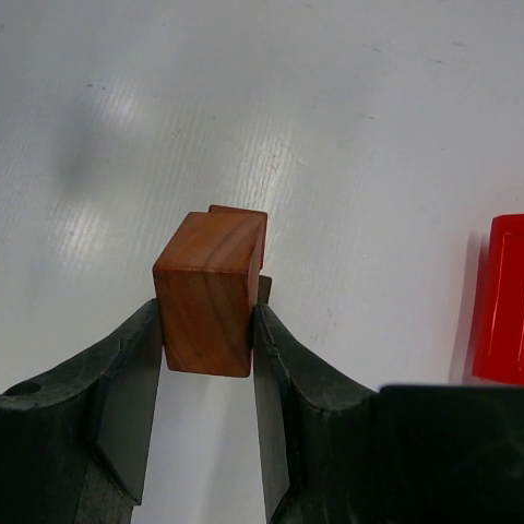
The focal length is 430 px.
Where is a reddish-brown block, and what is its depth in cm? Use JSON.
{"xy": [207, 266], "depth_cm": 12.7}
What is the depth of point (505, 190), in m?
0.349
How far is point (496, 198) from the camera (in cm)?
34.7
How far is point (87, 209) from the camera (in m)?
0.311
